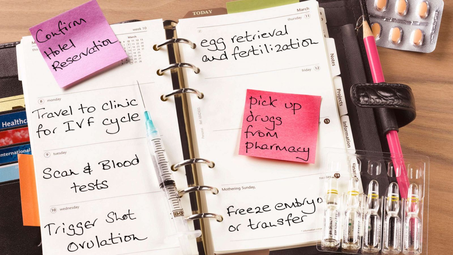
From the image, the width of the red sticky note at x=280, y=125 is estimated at 2.1 inches.
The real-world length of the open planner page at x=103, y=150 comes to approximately 6.4 inches.
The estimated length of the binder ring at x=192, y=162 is 1.2 inches.
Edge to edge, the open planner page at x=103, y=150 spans 4.2 inches.
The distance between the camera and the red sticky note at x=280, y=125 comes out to 14.0 inches.
